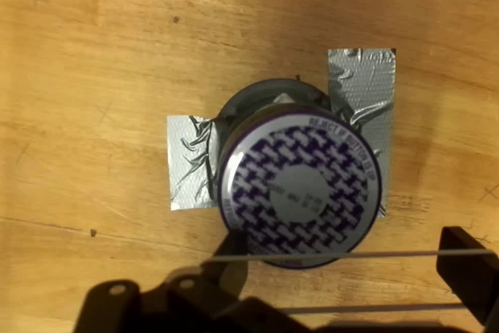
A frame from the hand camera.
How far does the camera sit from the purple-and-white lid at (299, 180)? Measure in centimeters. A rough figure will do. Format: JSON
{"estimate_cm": 14}
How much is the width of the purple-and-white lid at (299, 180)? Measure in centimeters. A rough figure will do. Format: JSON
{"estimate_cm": 6}
